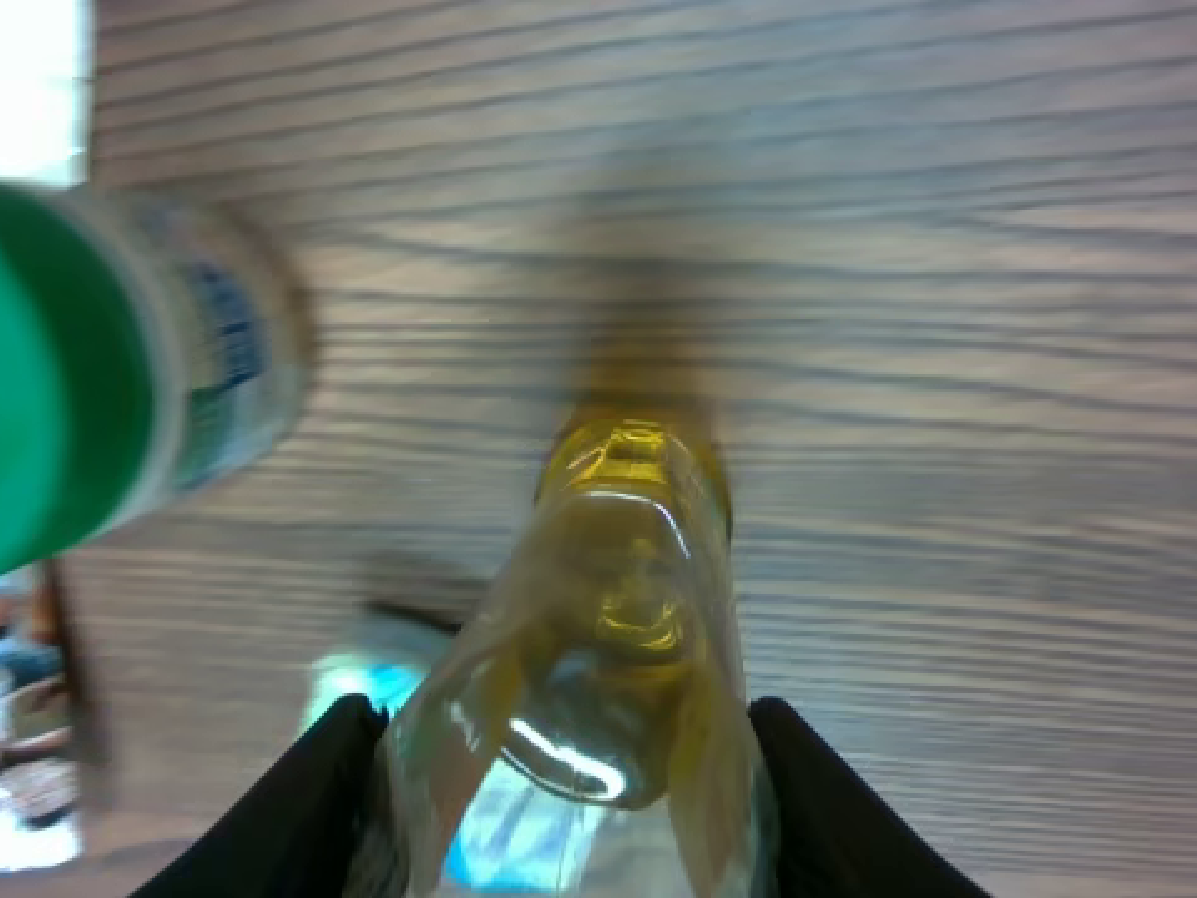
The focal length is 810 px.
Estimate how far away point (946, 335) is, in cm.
17.9
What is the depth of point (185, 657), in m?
0.220
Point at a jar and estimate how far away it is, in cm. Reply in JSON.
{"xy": [51, 337], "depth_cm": 11.6}
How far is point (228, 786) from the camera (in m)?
0.228
